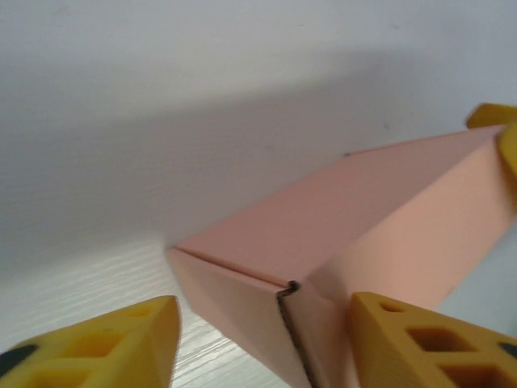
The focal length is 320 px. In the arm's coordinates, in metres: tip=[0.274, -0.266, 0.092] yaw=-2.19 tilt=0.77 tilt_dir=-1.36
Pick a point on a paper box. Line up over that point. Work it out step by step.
Paper box: pixel (339, 234)
Where the gripper would land: (262, 311)
Gap right in the image ≈ 0.020 m
Gap up in the image ≈ 0.023 m
Image right, in the arm's axes = (cos(yaw), sin(yaw)) = (cos(-2.19), sin(-2.19)) = (-0.580, -0.814)
Image up, in the arm's axes = (-sin(yaw), cos(yaw)) = (0.814, -0.580)
Move = gap right × image right + gap up × image up = 0.020 × (-0.580, -0.814) + 0.023 × (0.814, -0.580) = (0.007, -0.030) m
Target = tip + move = (0.274, -0.266) + (0.007, -0.030) = (0.281, -0.296) m
Distance to move = √(0.007² + (-0.030)²) = 0.031 m
Lined up before moving (within 0.02 m)? 0.031 ≥ 0.02, so no
